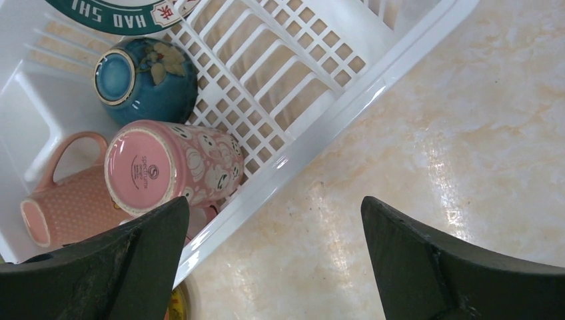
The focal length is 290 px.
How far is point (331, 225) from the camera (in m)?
0.32
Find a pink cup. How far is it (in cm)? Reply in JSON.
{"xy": [171, 160], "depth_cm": 23.1}
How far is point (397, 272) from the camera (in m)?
0.10
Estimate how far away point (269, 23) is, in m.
0.33
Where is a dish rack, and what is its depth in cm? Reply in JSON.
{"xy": [299, 60], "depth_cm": 32.1}
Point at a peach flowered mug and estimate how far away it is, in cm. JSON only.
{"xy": [71, 211], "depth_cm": 27.1}
